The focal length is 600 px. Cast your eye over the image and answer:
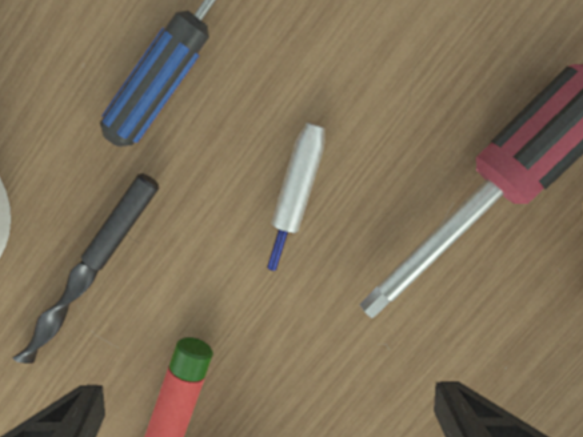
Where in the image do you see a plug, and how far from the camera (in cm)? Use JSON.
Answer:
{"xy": [296, 187], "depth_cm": 21.7}

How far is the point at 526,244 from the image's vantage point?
9.36 inches

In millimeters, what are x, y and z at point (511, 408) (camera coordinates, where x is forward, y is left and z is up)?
(257, -92, -79)

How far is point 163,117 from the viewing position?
21.9 centimetres

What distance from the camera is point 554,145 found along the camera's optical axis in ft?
0.662

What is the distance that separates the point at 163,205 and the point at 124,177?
1.8cm

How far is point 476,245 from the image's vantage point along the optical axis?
23.7 cm

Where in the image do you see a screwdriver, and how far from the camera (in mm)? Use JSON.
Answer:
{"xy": [175, 49], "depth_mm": 198}

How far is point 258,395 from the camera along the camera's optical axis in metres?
0.252

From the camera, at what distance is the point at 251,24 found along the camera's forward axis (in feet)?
0.692

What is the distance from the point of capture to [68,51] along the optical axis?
21.1cm

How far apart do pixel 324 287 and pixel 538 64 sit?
11.5 cm

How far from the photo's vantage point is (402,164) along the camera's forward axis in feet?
0.745

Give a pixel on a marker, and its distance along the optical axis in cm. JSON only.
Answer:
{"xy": [167, 425], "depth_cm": 23.7}

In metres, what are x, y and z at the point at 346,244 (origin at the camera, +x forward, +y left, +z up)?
(0.235, -0.021, -0.010)
